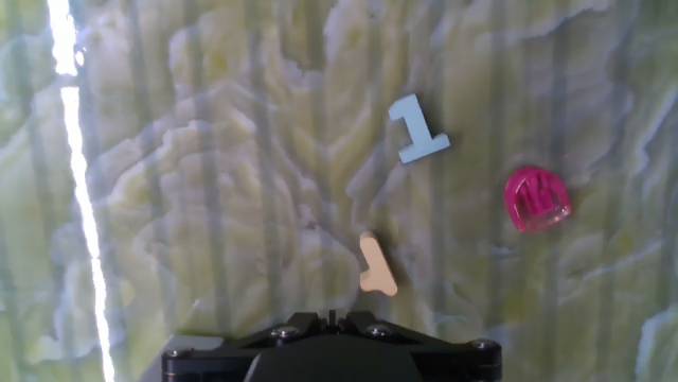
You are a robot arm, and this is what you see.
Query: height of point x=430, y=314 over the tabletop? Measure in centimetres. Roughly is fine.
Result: 0
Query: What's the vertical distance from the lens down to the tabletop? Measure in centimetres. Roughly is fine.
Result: 31
